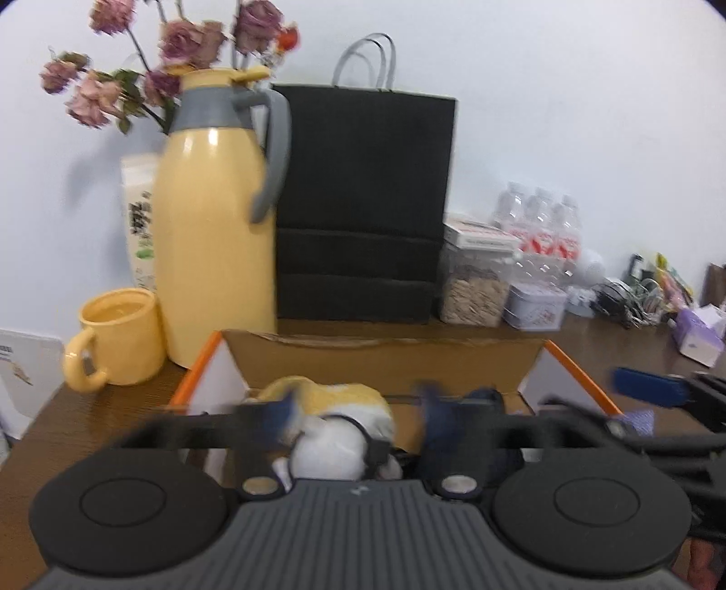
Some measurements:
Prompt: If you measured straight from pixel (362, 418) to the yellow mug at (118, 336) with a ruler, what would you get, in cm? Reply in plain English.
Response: Going straight from pixel (362, 418) to the yellow mug at (118, 336) covers 25.5 centimeters.

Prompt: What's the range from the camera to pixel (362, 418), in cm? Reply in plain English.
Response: Pixel (362, 418) has a depth from the camera of 19.3 centimeters.

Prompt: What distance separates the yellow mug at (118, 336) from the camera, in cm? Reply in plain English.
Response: Relative to the camera, the yellow mug at (118, 336) sits at a depth of 27.1 centimeters.

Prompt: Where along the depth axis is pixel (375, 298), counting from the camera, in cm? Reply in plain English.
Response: Pixel (375, 298) appears at a camera distance of 47.8 centimeters.

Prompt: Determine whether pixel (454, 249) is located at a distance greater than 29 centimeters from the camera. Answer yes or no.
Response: yes

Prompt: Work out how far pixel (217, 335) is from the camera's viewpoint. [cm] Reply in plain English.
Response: In camera coordinates, pixel (217, 335) has a depth of 27.1 centimeters.

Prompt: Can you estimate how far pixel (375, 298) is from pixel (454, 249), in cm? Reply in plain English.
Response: The real-world distance between pixel (454, 249) and pixel (375, 298) is approximately 13.0 centimeters.

